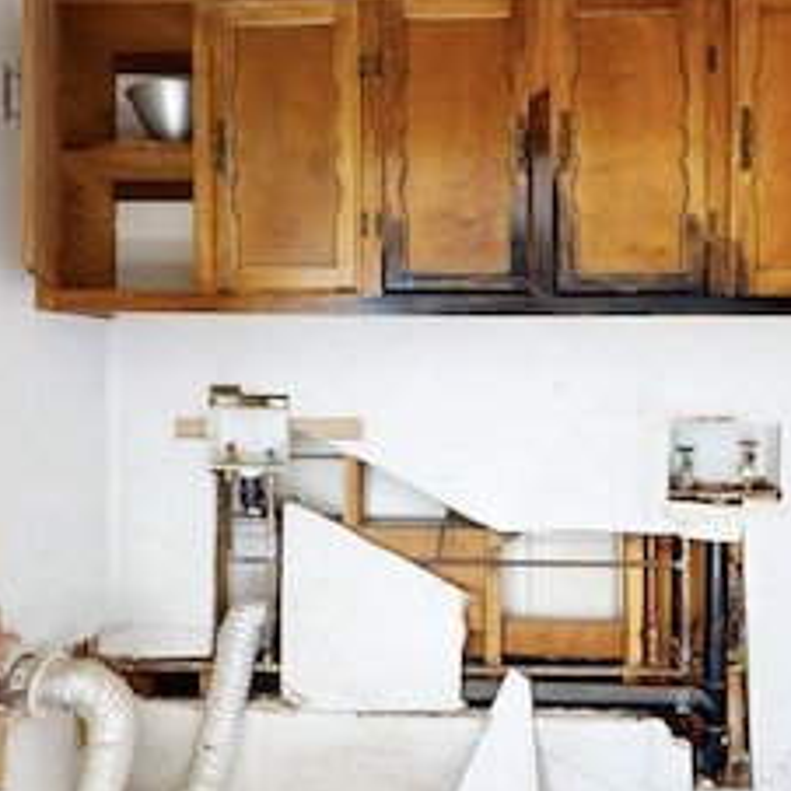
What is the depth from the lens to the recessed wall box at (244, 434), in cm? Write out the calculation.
Opposite edges: (236, 385), (236, 470)
True size across the line of sight ≈ 24.2 cm
Size in the image = 470 - 385 = 85 px
Focal length ≈ 820 px
Distance = focal length * true size / size in the image = 820 * 24.2 / 85 = 233.5 cm
